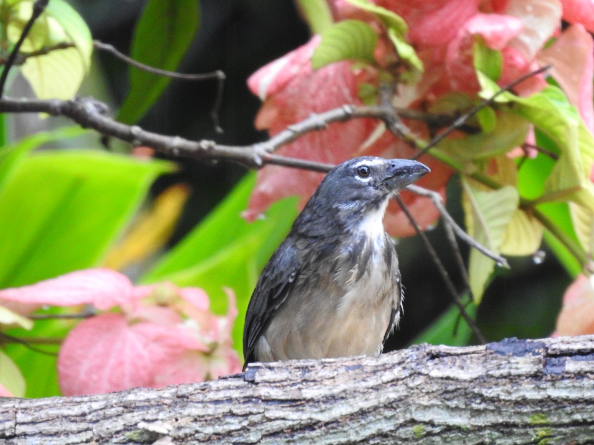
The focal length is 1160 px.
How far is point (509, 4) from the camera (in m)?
0.52
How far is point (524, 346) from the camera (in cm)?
42.3
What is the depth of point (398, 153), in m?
0.55
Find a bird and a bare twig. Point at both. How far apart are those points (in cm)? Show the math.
Bird: at (333, 270), depth ~ 52.8 cm
Bare twig: at (442, 273), depth ~ 51.4 cm
Offset in the image plane ~ 4.8 cm
Depth offset = 52.8 - 51.4 = 1.4 cm
Straight-line distance = sqrt(offset in the image plane**2 + depth offset**2) = sqrt(4.8**2 + 1.4**2) = 5.0 cm
